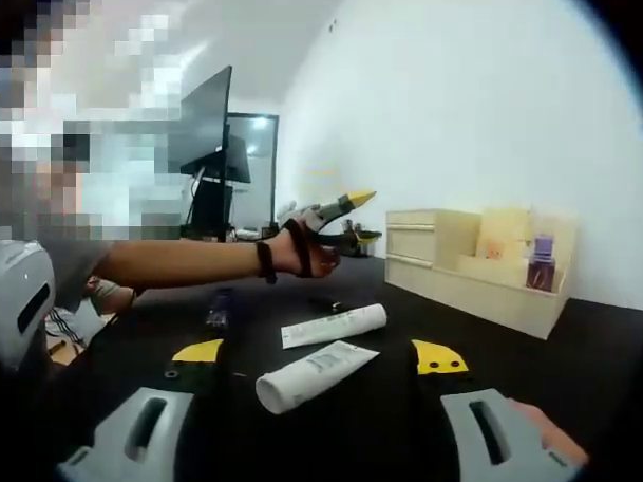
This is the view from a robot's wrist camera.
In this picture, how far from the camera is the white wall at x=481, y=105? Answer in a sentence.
Its depth is about 0.358 m.
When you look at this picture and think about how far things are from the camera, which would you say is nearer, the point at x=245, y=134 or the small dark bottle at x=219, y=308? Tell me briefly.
The small dark bottle at x=219, y=308, it seems.
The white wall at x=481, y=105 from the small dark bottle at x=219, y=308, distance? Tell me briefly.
Close to 0.654 m.
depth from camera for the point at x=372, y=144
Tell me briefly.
Approximately 0.817 m.
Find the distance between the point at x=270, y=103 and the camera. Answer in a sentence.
I'd estimate 2.378 m.
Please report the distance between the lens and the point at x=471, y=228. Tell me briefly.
0.351 m.
